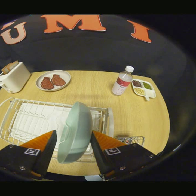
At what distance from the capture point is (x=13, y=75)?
0.29 meters

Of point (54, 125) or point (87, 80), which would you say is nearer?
point (54, 125)

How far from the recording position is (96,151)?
0.10 m

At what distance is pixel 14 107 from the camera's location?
0.984 ft

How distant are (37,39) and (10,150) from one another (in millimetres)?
666

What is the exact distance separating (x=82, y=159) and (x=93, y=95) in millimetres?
320

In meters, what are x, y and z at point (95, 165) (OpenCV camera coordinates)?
(0.018, 0.279, 0.241)

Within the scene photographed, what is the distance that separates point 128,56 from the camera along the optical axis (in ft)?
1.73

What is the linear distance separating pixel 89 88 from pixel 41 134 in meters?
0.32

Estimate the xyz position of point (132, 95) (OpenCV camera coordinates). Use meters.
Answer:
(0.181, -0.015, 0.445)

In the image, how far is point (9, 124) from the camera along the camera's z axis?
0.24m

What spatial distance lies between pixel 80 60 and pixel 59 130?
50.1 centimetres

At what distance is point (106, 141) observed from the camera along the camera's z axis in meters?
0.11

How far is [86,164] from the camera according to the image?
9.33 inches

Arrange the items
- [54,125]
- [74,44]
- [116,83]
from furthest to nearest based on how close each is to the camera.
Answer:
[74,44] > [116,83] > [54,125]

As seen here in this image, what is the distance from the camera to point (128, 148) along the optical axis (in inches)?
3.25

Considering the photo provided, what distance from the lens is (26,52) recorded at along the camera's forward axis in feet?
1.37

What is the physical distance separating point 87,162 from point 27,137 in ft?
0.87

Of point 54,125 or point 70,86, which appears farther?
point 70,86

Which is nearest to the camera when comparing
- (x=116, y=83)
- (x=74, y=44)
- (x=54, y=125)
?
(x=54, y=125)

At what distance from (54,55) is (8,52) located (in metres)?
0.45

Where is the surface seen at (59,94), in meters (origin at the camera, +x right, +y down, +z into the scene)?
(-0.181, -0.020, 0.397)

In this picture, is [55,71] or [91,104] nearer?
[91,104]
